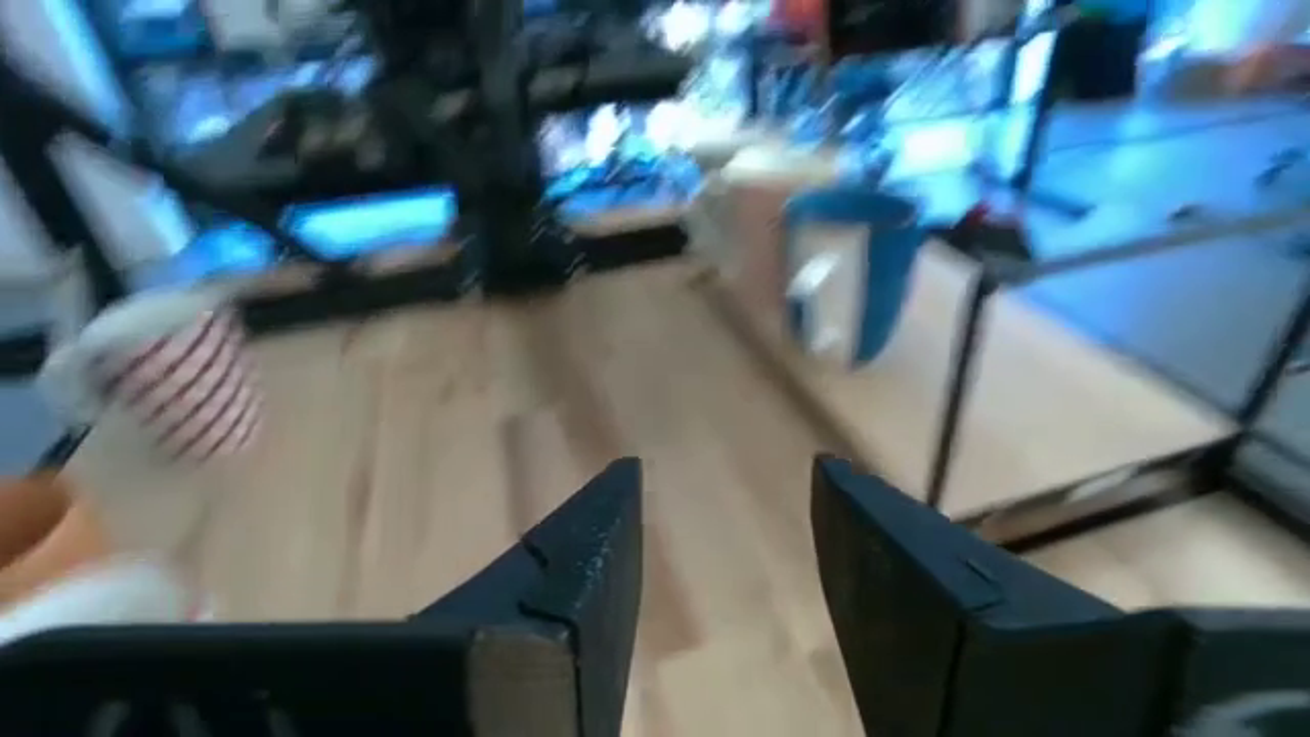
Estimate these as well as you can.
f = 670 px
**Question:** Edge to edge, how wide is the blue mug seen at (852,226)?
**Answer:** 8.1 cm

